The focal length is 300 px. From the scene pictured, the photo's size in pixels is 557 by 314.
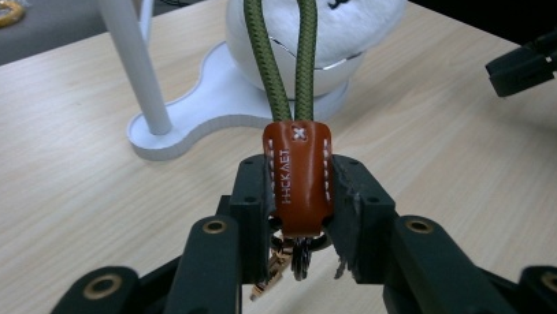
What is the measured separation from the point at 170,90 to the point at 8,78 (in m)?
0.179

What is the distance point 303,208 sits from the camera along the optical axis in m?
0.087

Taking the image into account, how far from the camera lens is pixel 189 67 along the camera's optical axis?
0.351m

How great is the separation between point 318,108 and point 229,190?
0.123 metres

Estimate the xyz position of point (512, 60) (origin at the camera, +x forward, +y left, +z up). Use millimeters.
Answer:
(293, -230, 95)

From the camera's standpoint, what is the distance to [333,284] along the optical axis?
20.3 centimetres

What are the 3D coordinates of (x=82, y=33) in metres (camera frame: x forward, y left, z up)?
(1.592, 1.064, 0.673)

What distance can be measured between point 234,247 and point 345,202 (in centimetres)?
3.5

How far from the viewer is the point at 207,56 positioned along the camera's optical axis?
346 millimetres

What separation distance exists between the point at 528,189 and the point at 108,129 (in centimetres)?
39.2

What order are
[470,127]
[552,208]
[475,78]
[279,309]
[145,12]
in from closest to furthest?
[279,309] → [145,12] → [552,208] → [470,127] → [475,78]

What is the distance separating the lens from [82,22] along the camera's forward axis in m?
1.663

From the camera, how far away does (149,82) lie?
0.226 meters

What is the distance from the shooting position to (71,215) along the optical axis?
223mm

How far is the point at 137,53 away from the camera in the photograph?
205mm

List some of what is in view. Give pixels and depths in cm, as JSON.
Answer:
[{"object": "keychain", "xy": [296, 175], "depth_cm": 8.9}]

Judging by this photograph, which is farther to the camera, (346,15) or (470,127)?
(470,127)

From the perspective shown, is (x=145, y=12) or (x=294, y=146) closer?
(x=294, y=146)
